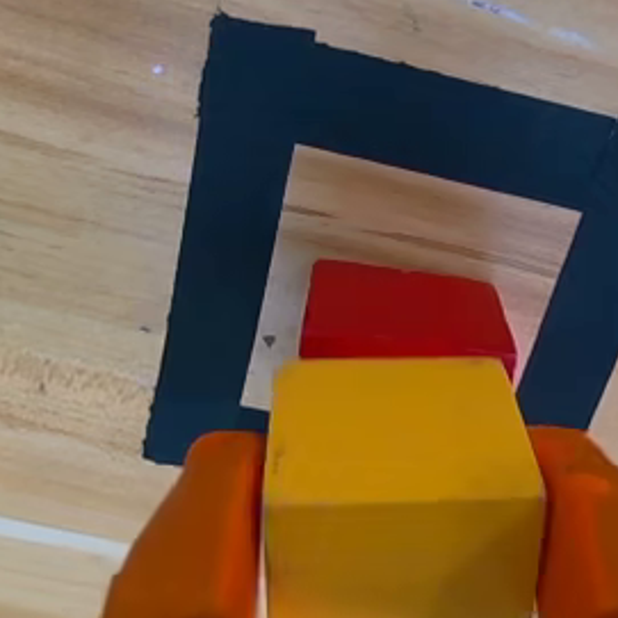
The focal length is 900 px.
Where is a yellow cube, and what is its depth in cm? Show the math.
Location: (404, 484)
Endpoints: (265, 523), (543, 518)
Size in the image = √((543 - 265)² + (523 - 518)²) = 278 px
Actual size ≈ 3.9 cm
Depth = focal length · actual size / size in the image = 900 · 3.9 / 278 = 12.6 cm
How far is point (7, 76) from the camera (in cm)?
17.9
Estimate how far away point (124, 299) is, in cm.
20.0
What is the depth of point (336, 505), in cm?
12.3
